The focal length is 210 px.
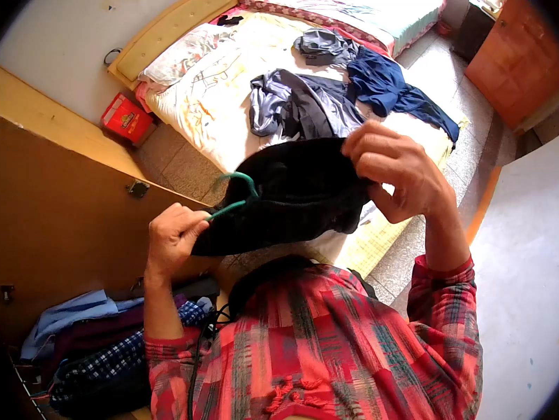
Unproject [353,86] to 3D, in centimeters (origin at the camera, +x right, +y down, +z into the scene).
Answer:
(38.4, -64.4, 93.7)

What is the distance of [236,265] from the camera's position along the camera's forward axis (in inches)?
56.76

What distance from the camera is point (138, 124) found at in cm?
142.7

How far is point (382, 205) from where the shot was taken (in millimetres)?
205

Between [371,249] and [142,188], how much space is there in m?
0.829

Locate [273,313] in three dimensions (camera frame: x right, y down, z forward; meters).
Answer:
(-0.009, 0.159, 0.301)

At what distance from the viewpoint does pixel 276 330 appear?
25.5cm

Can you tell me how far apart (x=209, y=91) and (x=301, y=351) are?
1285mm

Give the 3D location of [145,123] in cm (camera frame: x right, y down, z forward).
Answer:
(-115.7, -75.7, 148.2)

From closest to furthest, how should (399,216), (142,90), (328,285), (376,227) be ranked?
1. (399,216)
2. (328,285)
3. (376,227)
4. (142,90)

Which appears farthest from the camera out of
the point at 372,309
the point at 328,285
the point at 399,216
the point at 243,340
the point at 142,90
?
the point at 142,90

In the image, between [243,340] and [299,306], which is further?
[299,306]

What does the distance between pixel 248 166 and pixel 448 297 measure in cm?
34.7

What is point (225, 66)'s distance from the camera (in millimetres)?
1080

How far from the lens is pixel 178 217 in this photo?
272mm

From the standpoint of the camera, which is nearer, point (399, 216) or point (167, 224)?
point (399, 216)

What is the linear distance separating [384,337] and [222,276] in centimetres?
140.4

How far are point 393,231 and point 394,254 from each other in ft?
1.898

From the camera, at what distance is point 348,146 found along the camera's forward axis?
0.665 ft

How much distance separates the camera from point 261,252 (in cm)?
147.5

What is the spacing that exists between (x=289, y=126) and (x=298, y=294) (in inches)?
30.16

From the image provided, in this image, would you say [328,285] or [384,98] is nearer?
[328,285]

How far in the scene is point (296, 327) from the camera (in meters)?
0.260
